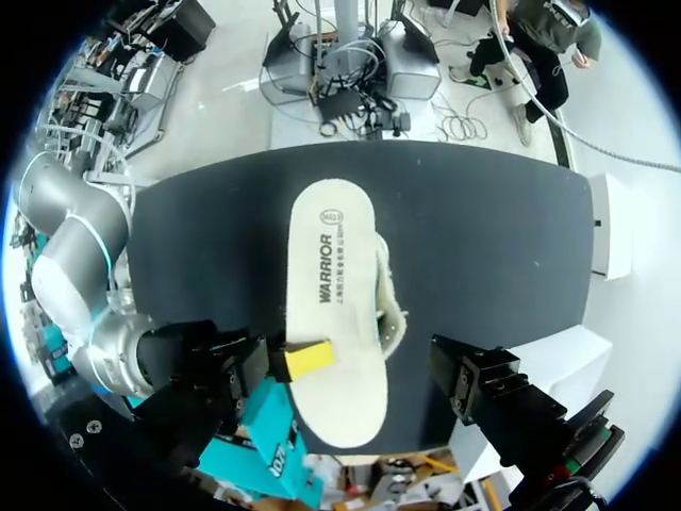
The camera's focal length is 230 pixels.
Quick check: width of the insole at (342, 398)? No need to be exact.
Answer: 0.07 m.
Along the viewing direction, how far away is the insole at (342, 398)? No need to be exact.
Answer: 0.17 m.
